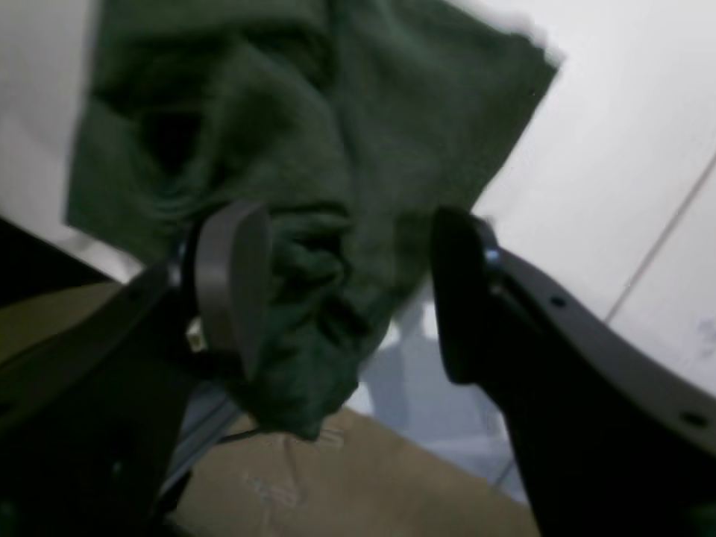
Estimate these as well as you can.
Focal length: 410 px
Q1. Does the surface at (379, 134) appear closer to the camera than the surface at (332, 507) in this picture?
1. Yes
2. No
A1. 1.

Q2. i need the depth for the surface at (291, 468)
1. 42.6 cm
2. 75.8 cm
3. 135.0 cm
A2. 3.

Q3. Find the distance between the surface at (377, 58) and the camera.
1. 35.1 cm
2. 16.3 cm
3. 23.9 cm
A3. 2.

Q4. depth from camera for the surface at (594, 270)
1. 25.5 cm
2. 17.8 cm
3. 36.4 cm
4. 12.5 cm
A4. 2.

